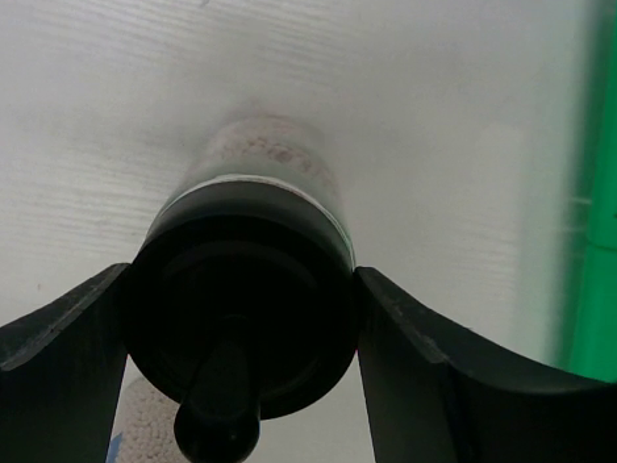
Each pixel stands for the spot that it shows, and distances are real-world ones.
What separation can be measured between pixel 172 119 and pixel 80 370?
154 millimetres

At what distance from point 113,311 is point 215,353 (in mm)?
35

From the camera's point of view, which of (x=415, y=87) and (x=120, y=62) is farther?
(x=415, y=87)

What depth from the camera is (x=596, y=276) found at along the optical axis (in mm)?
258

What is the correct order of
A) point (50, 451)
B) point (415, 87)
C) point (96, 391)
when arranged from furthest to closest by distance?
point (415, 87) → point (96, 391) → point (50, 451)

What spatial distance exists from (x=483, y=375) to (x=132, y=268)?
0.082m

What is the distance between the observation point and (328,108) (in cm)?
24.2

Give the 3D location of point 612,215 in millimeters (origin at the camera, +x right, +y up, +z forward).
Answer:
(138, 8, 246)

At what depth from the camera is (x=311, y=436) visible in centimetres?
30.8

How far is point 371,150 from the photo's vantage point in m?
0.253

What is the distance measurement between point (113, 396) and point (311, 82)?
0.164 meters

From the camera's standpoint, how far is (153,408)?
0.253 metres

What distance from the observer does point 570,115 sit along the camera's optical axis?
261 mm

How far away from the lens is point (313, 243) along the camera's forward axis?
0.118 meters

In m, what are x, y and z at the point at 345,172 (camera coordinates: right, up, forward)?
(0.018, 0.029, 0.255)

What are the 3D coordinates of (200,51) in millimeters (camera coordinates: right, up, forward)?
(-48, 81, 225)

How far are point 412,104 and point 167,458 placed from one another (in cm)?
19.7

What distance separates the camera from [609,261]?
25.1 centimetres

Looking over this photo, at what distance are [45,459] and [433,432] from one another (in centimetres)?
6.6

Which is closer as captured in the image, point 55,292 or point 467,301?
point 55,292

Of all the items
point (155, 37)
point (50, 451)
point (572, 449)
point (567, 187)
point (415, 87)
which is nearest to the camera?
point (572, 449)

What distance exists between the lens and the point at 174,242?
11.7cm

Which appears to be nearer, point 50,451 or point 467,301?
point 50,451
